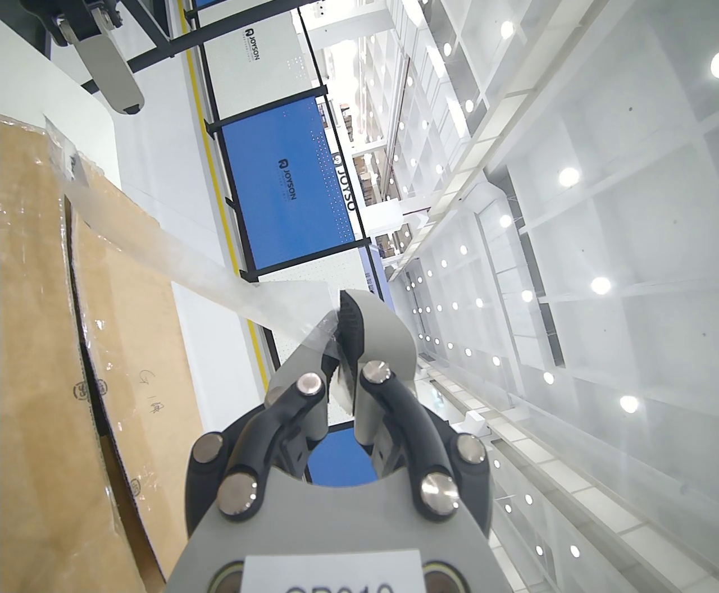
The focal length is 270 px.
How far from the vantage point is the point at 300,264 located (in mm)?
2394

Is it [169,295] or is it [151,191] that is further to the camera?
[151,191]

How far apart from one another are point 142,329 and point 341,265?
2186mm

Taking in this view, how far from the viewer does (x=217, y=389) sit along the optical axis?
1622 millimetres

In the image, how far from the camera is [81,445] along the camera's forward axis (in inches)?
5.69

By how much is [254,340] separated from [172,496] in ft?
7.122

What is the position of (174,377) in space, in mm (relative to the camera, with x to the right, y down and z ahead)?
(-151, 61, 242)

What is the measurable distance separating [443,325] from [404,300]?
3.971ft

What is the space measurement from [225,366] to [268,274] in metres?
0.927

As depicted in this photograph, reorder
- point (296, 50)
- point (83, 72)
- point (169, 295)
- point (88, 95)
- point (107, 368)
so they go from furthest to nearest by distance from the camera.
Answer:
1. point (296, 50)
2. point (83, 72)
3. point (88, 95)
4. point (169, 295)
5. point (107, 368)

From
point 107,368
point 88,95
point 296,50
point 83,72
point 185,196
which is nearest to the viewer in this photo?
point 107,368

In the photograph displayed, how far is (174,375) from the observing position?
243 mm

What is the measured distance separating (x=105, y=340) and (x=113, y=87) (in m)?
0.158

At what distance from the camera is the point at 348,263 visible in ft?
7.768

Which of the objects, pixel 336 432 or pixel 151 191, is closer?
pixel 151 191

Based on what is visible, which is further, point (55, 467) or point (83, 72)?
point (83, 72)

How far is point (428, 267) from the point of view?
6923mm

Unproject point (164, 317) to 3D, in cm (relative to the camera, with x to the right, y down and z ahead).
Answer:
(-16.6, 0.9, 24.8)

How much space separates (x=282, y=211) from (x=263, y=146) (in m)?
0.644

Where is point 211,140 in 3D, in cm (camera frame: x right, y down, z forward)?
(-123.0, -153.7, 239.0)

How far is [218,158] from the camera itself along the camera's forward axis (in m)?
2.442

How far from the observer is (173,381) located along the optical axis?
0.239 meters

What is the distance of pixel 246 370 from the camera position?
2.022 metres
